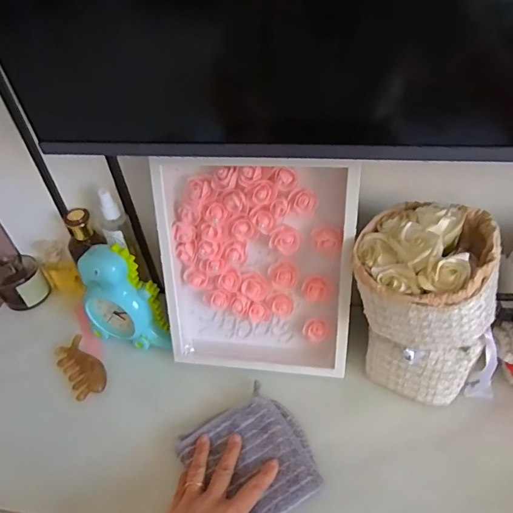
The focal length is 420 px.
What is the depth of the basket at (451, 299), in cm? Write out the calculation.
Edge pixels: (426, 202), (427, 404)
True span: about 22.7 cm
Span in the image = sqrt((427 - 426)^2 + (404 - 202)^2) = 202 px
Distance from the camera = focal length * true span / span in the image = 420 * 22.7 / 202 = 47.2 cm
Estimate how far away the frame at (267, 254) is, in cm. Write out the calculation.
Edge pixels: (254, 159), (254, 369)
True span: about 25.2 cm
Span in the image = 369 - 159 = 210 px
Distance from the camera = focal length * true span / span in the image = 420 * 25.2 / 210 = 50.4 cm
